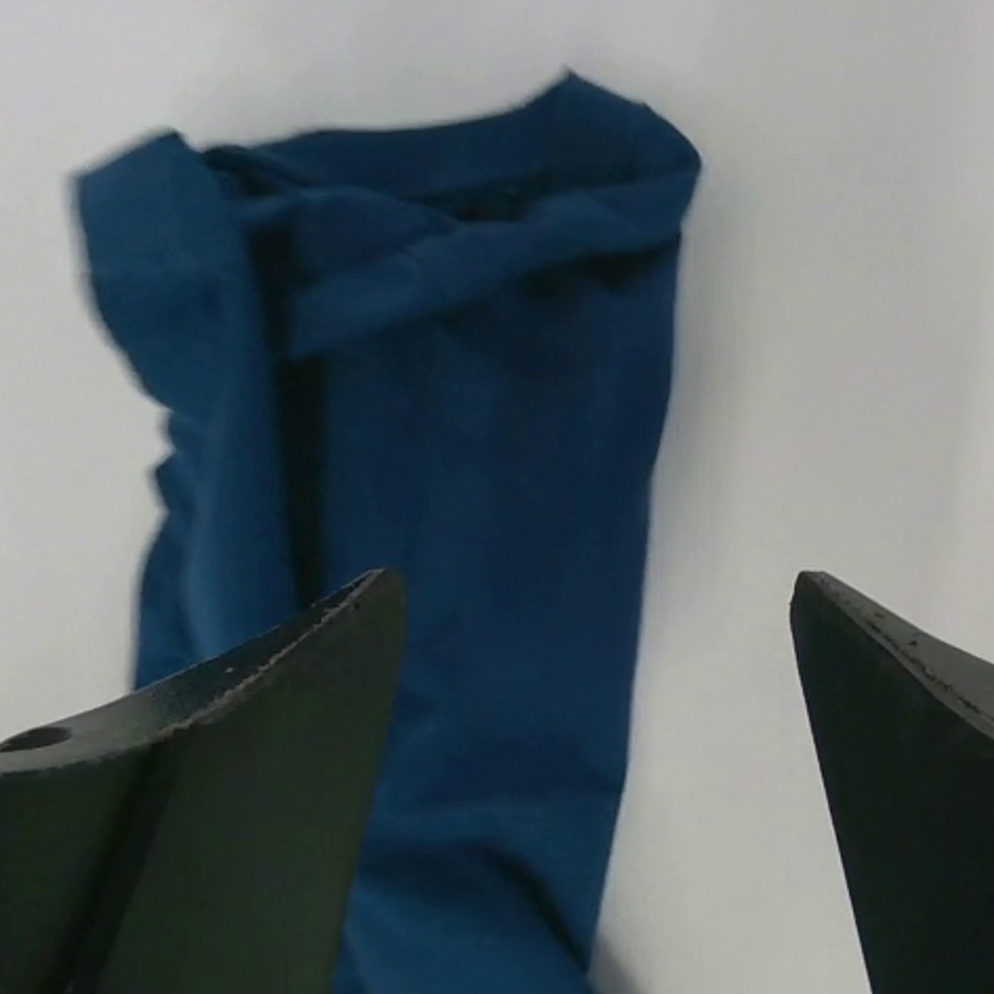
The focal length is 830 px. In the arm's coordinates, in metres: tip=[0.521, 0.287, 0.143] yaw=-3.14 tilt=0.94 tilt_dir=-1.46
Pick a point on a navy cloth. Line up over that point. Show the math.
Navy cloth: pixel (398, 333)
Going straight down, the gripper lands at: (637, 557)
Error right in the image ≈ -0.067 m
Error up in the image ≈ 0.066 m
Image right, in the arm's axes = (cos(yaw), sin(yaw)) = (cos(-3.14), sin(-3.14)) = (-1.000, -0.002)
Image up, in the arm's axes = (-sin(yaw), cos(yaw)) = (0.002, -1.000)
Move = error right × image right + error up × image up = -0.067 × (-1.000, -0.002) + 0.066 × (0.002, -1.000) = (0.067, -0.066) m
Goal = tip + move = (0.521, 0.287) + (0.067, -0.066) = (0.588, 0.221) m
Length of the move = √(0.067² + (-0.066)²) = 0.094 m
Lined up to begin with (within 0.02 m)? 0.094 ≥ 0.02, so no
